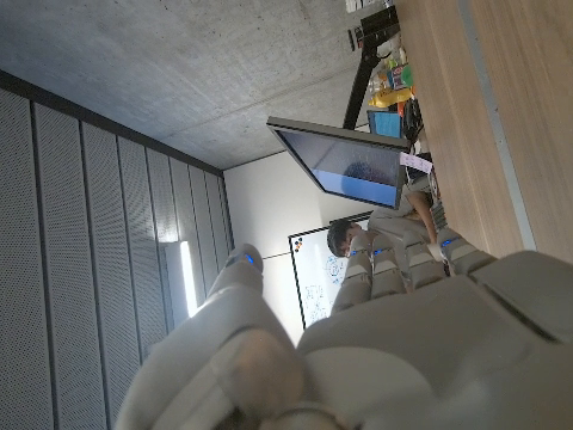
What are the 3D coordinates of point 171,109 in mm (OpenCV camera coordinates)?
(-680, -582, 1742)

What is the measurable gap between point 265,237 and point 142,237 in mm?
998

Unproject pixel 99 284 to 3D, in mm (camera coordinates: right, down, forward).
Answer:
(-903, 321, 1424)

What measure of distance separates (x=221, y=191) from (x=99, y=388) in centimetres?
159.9

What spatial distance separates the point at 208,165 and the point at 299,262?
1.177 m

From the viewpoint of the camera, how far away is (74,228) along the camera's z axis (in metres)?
1.405

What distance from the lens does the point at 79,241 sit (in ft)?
4.605

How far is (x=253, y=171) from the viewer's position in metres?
2.583

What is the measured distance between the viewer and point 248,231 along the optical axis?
250.8 cm

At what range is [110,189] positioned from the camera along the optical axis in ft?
5.313

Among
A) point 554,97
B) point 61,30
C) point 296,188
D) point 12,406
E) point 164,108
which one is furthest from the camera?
point 296,188

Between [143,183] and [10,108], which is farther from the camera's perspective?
[143,183]

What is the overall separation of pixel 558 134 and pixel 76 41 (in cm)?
161.4

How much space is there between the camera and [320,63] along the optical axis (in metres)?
1.552

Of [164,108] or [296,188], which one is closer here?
[164,108]

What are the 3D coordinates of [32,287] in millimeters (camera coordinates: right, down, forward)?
(-1002, 272, 1197)

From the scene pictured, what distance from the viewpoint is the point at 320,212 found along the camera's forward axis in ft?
7.654

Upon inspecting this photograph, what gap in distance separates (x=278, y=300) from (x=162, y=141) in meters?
1.433

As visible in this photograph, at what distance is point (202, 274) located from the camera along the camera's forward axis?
6.771 ft

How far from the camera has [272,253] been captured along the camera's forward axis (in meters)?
2.403

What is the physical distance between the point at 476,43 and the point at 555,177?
140 millimetres

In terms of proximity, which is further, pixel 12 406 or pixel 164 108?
pixel 164 108

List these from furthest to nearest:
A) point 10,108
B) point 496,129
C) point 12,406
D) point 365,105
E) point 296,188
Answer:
point 296,188 > point 365,105 > point 10,108 > point 12,406 > point 496,129
